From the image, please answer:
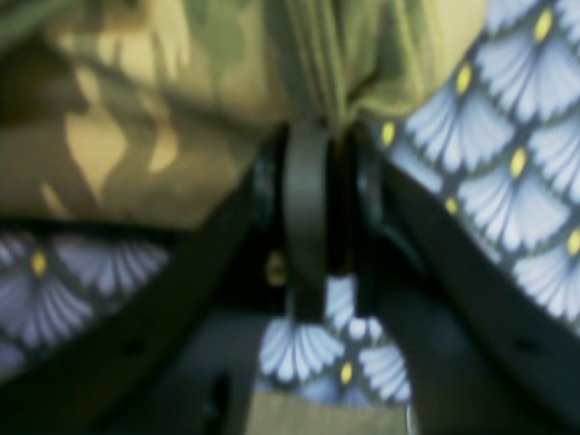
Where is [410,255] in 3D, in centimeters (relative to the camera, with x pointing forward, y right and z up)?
(7.8, 2.1, -0.6)

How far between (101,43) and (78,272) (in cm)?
6.6

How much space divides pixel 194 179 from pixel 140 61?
1.28 inches

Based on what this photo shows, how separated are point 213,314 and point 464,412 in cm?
3.9

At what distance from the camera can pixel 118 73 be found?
12.0cm

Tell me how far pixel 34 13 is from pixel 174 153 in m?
0.048

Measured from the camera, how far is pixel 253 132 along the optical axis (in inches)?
4.75

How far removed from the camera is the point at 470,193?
0.129 m

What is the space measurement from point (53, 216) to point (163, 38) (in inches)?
2.27

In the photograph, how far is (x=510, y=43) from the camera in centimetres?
11.9

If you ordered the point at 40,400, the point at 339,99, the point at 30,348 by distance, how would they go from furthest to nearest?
the point at 30,348
the point at 339,99
the point at 40,400

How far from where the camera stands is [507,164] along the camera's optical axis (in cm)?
12.6

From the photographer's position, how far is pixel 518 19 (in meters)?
0.117

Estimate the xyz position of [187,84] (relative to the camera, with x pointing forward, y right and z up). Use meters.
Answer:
(0.118, -0.026, 0.034)

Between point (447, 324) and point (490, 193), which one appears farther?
point (490, 193)

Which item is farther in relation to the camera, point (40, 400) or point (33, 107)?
point (33, 107)

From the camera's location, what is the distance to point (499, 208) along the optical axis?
5.09 inches

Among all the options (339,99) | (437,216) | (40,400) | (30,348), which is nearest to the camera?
(40,400)

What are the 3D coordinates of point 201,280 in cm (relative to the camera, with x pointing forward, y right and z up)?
(7.3, -1.3, -0.9)

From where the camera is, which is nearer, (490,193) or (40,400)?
(40,400)

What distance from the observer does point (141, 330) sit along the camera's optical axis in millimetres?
64

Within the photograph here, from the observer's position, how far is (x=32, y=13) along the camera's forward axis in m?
0.118

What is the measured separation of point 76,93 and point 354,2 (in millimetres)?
76
